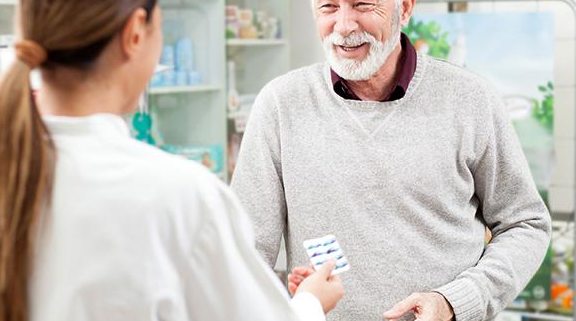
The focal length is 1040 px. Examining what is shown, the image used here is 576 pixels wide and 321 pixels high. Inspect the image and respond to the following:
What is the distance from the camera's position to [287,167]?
1.87m

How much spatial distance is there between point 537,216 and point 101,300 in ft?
3.48

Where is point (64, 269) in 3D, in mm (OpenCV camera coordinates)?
(-225, 110, 1052)

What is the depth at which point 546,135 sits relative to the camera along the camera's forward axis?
388 centimetres

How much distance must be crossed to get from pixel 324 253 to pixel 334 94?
406 millimetres

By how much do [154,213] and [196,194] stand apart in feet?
0.15

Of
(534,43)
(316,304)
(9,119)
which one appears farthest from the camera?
(534,43)

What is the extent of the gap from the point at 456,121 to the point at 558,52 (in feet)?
8.19

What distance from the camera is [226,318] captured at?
1.09m

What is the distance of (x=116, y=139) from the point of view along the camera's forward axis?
42.3 inches

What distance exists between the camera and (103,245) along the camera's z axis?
105cm

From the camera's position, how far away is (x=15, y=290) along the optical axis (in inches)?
41.3

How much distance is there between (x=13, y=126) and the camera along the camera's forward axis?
1038 mm

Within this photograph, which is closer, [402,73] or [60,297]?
[60,297]

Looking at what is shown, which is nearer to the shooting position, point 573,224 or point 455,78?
point 455,78

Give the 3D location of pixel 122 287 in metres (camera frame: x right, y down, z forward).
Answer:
(-0.17, 0.13, 1.05)

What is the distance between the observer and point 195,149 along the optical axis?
400cm

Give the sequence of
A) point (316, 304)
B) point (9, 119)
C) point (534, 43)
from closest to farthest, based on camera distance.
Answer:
point (9, 119)
point (316, 304)
point (534, 43)

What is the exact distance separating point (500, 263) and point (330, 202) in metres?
0.32

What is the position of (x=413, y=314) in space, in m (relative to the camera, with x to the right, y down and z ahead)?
(0.22, 0.27, 1.79)

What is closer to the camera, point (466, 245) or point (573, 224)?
point (466, 245)

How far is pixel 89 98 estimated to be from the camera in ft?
3.58

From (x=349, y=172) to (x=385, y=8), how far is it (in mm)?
321
